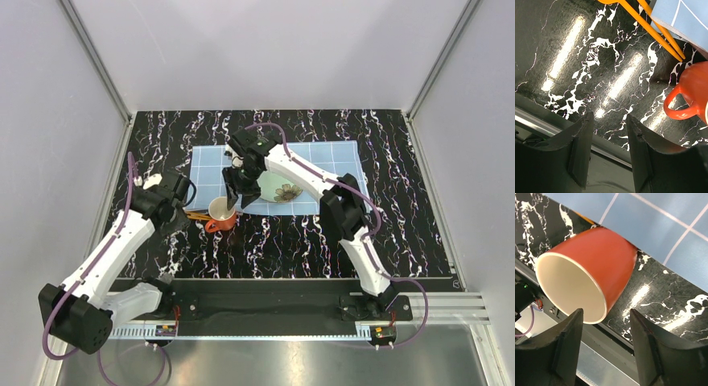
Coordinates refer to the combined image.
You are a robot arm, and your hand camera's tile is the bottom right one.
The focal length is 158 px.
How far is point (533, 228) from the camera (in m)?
0.276
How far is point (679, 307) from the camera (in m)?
0.224
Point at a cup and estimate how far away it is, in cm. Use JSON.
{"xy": [590, 269], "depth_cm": 11.9}
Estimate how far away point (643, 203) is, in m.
0.163
